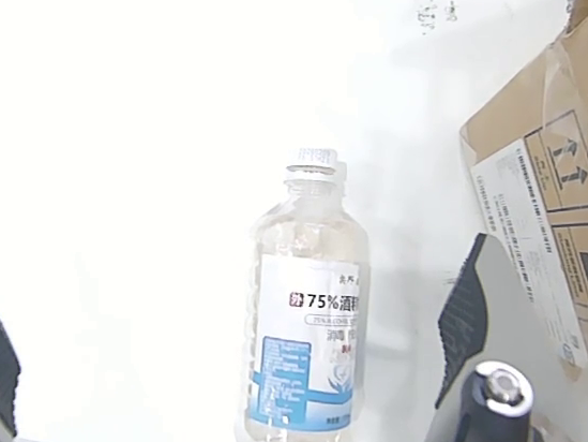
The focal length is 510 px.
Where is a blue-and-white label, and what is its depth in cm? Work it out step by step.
Location: (308, 301)
Edges: (297, 430), (313, 260)
Size in pixels = sqrt((313 - 297)^2 + (430 - 260)^2) = 171 px
Physical size ≈ 8.9 cm
Depth = focal length * physical size / size in pixels = 510 * 8.9 / 171 = 26.5 cm
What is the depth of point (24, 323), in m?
0.375
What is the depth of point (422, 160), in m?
0.320
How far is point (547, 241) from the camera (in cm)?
21.3
